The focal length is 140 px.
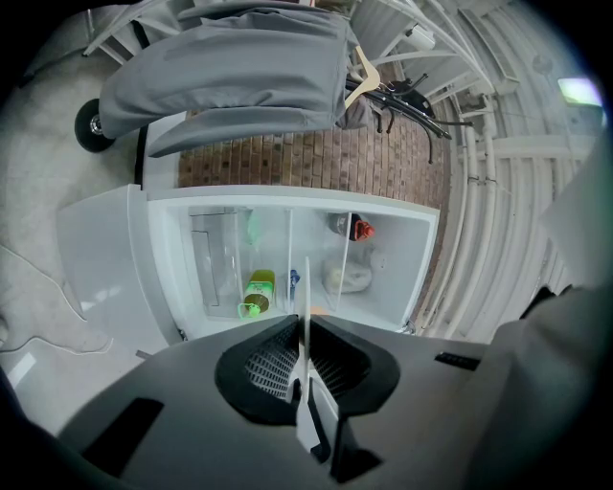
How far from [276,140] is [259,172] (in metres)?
0.218

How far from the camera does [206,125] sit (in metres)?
0.283

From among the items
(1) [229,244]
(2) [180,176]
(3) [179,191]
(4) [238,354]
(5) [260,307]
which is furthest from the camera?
(2) [180,176]

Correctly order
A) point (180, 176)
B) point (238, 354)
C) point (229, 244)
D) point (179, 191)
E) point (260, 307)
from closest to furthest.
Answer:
1. point (238, 354)
2. point (179, 191)
3. point (229, 244)
4. point (260, 307)
5. point (180, 176)

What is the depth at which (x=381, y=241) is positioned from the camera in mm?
598

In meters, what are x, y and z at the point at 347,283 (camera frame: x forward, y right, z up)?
(0.652, 0.193, -0.186)

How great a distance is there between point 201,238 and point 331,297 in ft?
1.901

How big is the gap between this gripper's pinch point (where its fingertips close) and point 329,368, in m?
0.044

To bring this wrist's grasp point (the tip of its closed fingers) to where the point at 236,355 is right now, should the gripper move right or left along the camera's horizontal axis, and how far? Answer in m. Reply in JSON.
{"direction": "left", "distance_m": 0.040}

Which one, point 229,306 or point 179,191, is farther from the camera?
point 229,306

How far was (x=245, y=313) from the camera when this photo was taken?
0.439 meters

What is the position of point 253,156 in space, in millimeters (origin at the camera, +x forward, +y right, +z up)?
(719, -299, 499)

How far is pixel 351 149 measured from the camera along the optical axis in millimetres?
802

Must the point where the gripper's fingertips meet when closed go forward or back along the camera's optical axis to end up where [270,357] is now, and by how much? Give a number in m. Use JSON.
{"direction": "back", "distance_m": 0.039}

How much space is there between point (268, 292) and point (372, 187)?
896 mm

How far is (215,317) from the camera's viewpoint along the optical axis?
1.449 feet

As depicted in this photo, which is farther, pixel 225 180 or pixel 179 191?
pixel 225 180

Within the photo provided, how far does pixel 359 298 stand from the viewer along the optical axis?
2.139 ft

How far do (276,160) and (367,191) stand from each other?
60.9cm

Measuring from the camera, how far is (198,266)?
0.391 meters

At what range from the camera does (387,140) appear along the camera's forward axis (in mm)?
821

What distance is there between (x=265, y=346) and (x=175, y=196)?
354 millimetres

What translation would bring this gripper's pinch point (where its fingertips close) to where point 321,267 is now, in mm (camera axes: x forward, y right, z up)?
(701, 79, -79)

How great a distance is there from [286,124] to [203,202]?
1.015ft

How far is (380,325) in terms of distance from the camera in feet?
1.566

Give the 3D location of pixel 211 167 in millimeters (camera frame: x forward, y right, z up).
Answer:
(687, -547, 447)
